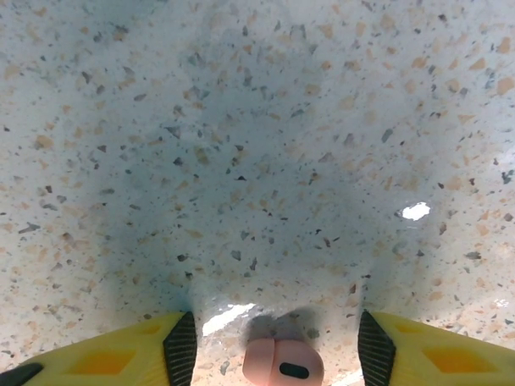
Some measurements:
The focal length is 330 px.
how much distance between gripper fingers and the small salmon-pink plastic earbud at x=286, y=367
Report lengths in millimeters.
10 millimeters
